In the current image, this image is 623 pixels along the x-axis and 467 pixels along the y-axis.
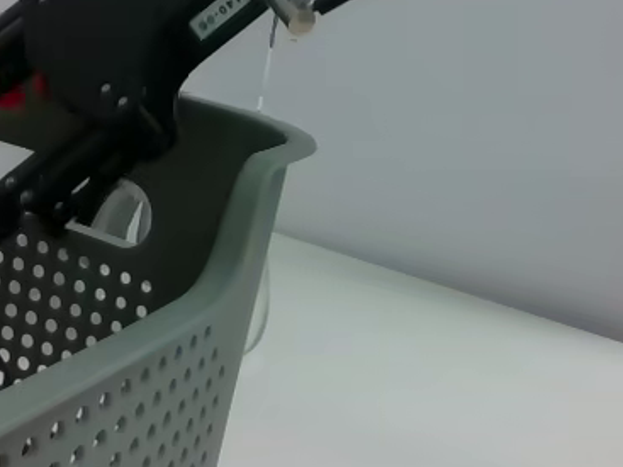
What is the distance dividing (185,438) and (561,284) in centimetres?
61.7

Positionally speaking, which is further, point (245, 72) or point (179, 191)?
point (245, 72)

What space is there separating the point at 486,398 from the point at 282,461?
0.186m

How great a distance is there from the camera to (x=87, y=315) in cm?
40.5

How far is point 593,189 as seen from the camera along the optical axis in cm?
85.3

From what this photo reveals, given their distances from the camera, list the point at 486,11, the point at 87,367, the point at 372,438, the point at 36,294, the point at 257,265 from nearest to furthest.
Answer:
the point at 87,367, the point at 257,265, the point at 36,294, the point at 372,438, the point at 486,11

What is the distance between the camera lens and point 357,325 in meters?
0.748

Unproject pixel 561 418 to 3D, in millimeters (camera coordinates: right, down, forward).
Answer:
(154, 115, 663)

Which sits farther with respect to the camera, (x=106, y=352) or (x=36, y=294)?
(x=36, y=294)

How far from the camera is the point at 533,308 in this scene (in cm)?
88.9

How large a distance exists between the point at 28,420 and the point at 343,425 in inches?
15.61

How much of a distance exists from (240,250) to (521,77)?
0.604 meters

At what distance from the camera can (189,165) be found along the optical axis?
37.6 cm

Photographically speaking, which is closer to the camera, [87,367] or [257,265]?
[87,367]

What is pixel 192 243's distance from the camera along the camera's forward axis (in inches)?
14.99

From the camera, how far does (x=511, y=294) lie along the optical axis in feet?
2.927

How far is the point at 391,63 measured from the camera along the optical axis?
2.876 ft

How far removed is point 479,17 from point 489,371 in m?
0.300

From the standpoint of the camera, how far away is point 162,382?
10.89 inches

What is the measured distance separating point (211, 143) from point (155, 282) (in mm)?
60

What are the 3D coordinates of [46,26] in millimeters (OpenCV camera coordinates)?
(-89, -70, 341)

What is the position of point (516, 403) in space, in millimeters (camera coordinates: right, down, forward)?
(128, 107, 669)

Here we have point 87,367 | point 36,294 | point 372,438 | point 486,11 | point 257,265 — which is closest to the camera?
point 87,367
